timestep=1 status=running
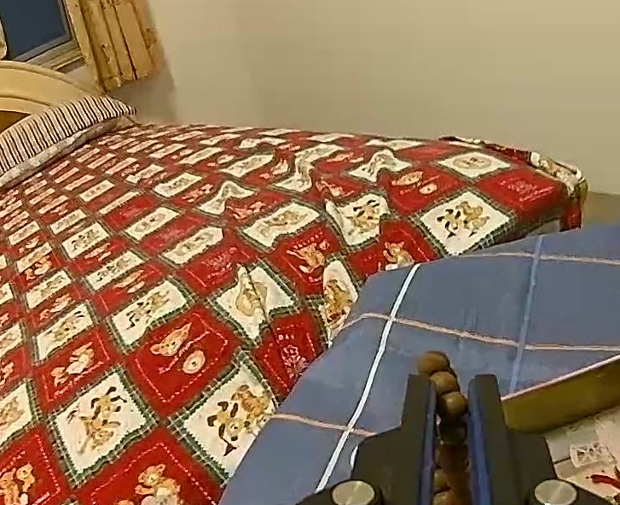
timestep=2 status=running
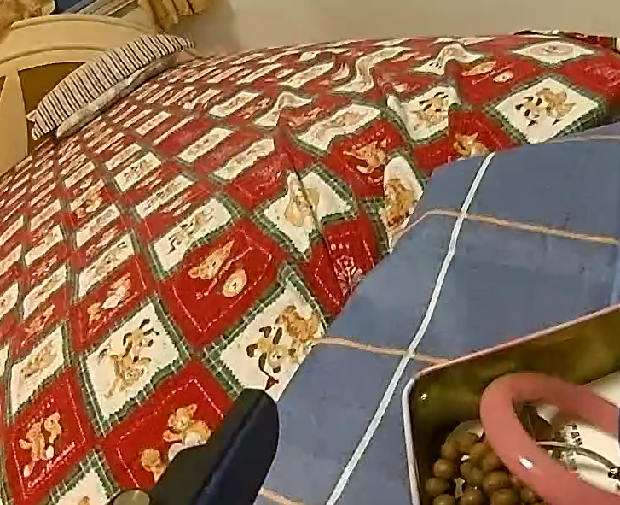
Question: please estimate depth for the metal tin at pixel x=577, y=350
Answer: 18 cm

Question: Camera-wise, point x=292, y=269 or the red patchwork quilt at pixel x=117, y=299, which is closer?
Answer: Point x=292, y=269

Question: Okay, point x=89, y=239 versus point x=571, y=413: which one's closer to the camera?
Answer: Point x=571, y=413

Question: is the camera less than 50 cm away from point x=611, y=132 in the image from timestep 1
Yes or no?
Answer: No

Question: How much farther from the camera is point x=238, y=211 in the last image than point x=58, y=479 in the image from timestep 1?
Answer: 10 cm

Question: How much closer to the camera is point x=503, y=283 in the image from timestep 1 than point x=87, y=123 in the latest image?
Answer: 124 cm

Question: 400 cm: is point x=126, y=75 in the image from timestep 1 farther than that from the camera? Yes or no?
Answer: No

